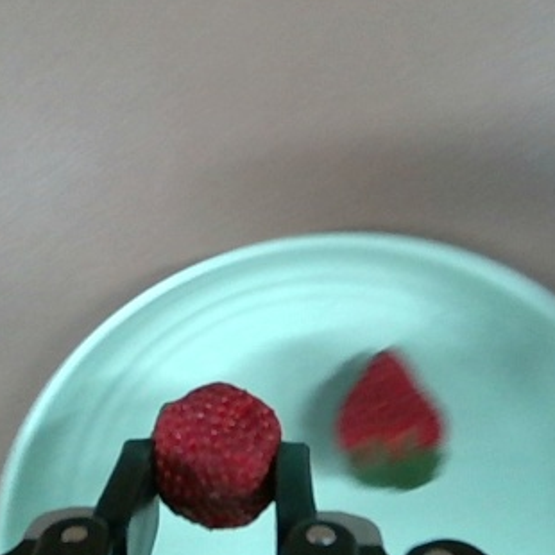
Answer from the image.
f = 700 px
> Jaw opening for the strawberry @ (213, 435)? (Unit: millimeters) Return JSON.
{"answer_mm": 26}
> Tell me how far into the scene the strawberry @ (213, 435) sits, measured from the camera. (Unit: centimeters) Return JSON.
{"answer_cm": 15.0}
